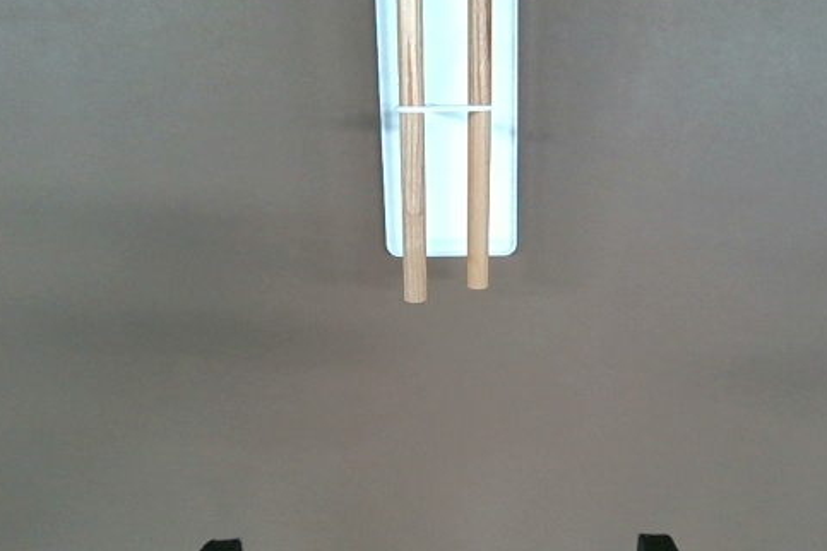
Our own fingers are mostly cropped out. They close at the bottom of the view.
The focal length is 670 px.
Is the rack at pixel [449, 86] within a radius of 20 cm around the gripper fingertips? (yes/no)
No.
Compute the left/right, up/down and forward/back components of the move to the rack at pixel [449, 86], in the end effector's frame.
1.9 cm to the left / 19.4 cm up / 36.1 cm forward.
